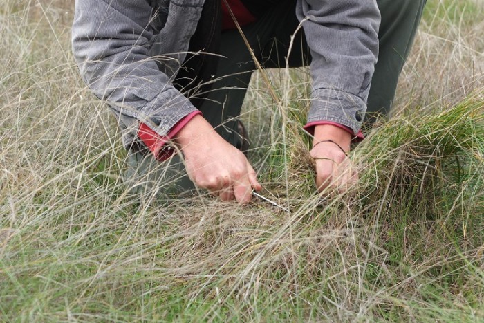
Which object, pixel 380,90 or the red shirt cuff located at 160,140, has more distance to the camera?
A) pixel 380,90
B) the red shirt cuff located at 160,140
Answer: A
how far away is pixel 364,34 from the camera in this shot
A) 3.1 feet
B) 5.2 feet
C) 8.7 feet
D) 1.8 feet
Answer: B
camera to pixel 349,254 distance pls
A) 19.0 feet
B) 38.1 feet
C) 4.7 feet
D) 9.5 feet
Answer: C
pixel 115,16 further than 2 feet from cam
A) No
B) Yes
Answer: B
Please determine how far apart pixel 364,34 and the red shirt cuff located at 160,140 are.
A) 1.2 feet
B) 0.4 feet
C) 0.2 feet
D) 0.7 feet
Answer: A
